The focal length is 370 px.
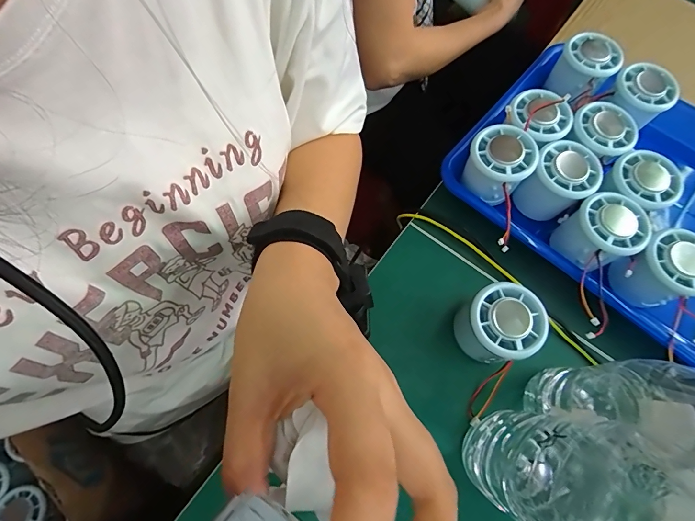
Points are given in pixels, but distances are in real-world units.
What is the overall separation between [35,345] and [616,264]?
417 millimetres

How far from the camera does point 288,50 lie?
0.751 feet

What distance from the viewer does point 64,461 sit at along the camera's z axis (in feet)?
1.283

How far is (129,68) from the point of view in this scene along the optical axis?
162mm

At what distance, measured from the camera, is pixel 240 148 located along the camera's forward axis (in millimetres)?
211

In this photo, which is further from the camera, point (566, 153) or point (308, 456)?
point (566, 153)

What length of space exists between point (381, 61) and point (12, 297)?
1.315ft

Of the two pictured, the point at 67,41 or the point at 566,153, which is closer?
the point at 67,41

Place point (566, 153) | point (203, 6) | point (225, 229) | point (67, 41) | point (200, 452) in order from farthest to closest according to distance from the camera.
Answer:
1. point (200, 452)
2. point (566, 153)
3. point (225, 229)
4. point (203, 6)
5. point (67, 41)

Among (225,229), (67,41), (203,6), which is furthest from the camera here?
(225,229)

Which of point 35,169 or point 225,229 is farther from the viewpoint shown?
point 225,229

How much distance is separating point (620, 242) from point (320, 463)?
29.3cm

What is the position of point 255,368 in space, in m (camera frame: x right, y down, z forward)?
(-0.038, 0.045, 0.155)

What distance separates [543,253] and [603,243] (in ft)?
0.149

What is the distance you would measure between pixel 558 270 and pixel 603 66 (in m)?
0.206

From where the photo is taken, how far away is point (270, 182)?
23.9 centimetres

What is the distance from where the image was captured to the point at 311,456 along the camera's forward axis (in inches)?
5.75

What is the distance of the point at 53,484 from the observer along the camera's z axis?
1.169ft

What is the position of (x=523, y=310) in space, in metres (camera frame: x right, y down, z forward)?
(0.132, 0.037, 0.279)

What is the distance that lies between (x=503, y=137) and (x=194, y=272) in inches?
11.00

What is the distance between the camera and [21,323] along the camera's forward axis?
0.175 m

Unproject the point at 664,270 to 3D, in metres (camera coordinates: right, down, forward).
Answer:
(0.247, 0.008, 0.290)

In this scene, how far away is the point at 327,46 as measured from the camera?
0.253 meters
